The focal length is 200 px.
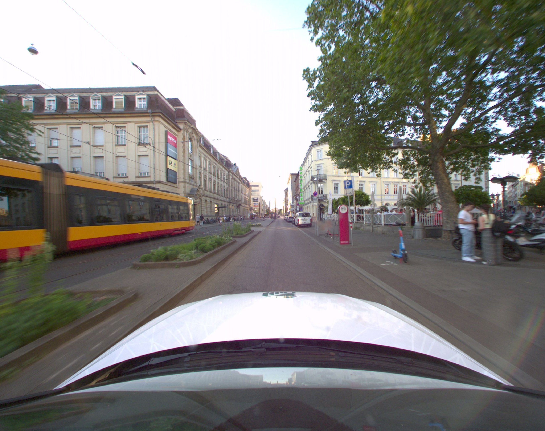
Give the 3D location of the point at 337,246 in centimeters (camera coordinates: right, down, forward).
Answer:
(293, 153, 980)

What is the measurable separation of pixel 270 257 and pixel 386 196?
142ft

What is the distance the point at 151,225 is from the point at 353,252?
1176 cm

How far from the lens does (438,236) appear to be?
432 inches

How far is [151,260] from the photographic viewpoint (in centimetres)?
579

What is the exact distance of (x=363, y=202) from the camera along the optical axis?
70.0ft

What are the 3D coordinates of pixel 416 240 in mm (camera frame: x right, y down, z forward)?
(6993, 1258, 10152)

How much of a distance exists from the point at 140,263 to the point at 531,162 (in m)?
23.1

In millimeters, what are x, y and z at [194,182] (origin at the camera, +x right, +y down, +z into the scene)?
(-16044, -6214, 40119)

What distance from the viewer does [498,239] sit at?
559 cm

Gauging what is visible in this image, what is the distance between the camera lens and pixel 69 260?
703 centimetres

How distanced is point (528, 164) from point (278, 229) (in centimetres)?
1983

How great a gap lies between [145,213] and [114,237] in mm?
5828

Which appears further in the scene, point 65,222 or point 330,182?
point 330,182

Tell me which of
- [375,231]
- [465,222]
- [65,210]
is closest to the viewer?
[465,222]

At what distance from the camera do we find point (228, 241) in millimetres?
9754

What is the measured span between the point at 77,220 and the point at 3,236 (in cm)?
230

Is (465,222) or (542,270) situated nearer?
(542,270)

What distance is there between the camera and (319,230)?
1928 cm

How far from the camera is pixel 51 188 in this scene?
712 centimetres

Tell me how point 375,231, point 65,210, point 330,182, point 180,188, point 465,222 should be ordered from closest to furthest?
point 465,222 < point 65,210 < point 375,231 < point 180,188 < point 330,182

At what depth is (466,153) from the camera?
14.6 metres

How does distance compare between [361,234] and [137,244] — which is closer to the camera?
[137,244]
